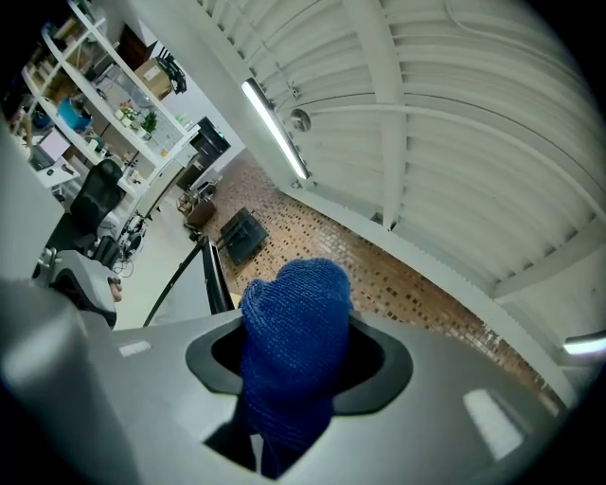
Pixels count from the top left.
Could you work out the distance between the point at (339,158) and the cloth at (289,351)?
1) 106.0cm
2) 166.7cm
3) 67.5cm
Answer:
2) 166.7cm
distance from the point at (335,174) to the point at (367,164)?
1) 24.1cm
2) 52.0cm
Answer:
2) 52.0cm
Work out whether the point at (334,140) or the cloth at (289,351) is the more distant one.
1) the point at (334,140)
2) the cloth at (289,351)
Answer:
1) the point at (334,140)
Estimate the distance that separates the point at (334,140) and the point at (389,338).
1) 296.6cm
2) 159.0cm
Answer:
2) 159.0cm
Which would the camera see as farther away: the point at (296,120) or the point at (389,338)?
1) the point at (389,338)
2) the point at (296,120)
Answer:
2) the point at (296,120)
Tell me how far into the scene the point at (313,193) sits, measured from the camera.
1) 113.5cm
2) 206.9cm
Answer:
2) 206.9cm
